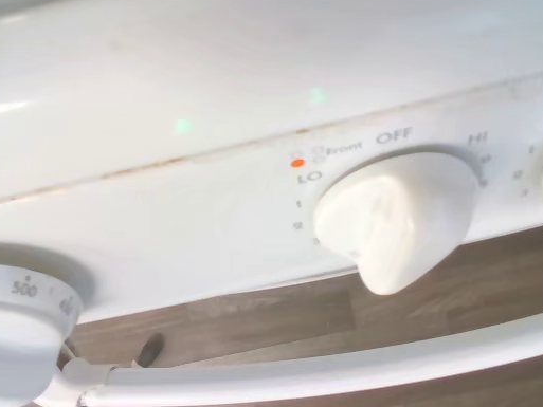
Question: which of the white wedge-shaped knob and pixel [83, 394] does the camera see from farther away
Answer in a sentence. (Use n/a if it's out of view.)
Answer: The farther one is pixel [83, 394].

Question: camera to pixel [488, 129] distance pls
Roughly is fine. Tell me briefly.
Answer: Somewhere near 17 centimeters.

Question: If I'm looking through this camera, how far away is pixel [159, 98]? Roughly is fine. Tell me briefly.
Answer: 14 centimeters.

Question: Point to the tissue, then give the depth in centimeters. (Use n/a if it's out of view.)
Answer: n/a

